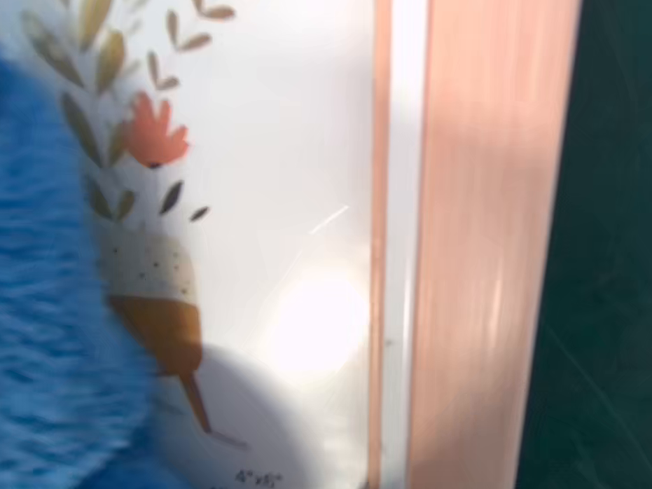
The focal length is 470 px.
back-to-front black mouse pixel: Can't see any back-to-front black mouse
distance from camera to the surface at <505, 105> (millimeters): 57
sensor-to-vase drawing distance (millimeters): 92
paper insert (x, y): <295, 94>
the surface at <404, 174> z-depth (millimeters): 64
